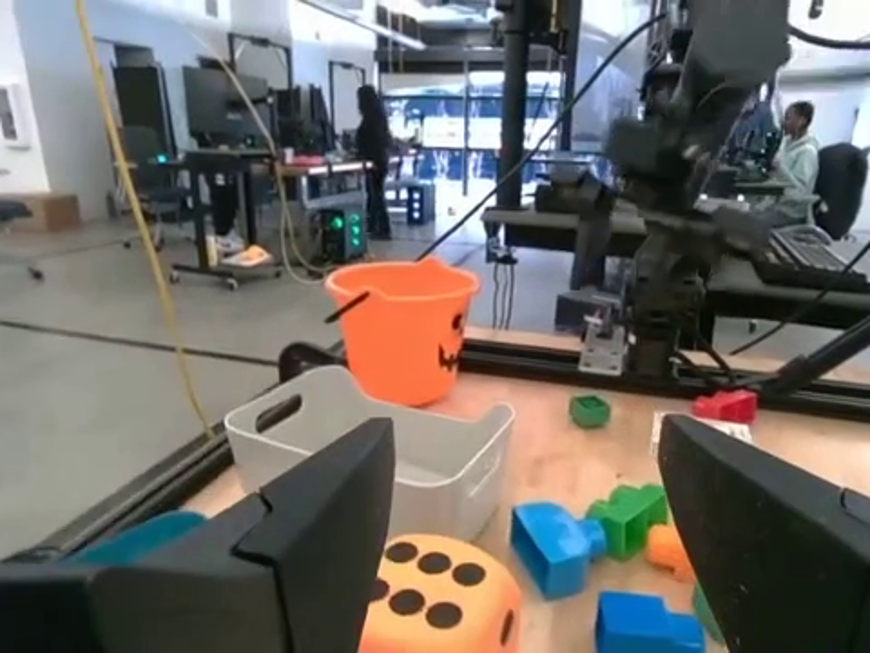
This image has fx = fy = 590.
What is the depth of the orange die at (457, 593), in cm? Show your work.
Physical size ≈ 6.9 cm
Edge pixels: (385, 593), (521, 593)
Size in pixels = 521 - 385 = 136 px
Depth = focal length × physical size / size in pixels = 590 × 6.9 / 136 = 29.9 cm
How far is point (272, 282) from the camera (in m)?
4.208
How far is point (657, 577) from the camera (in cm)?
40.3
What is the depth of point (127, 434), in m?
2.161
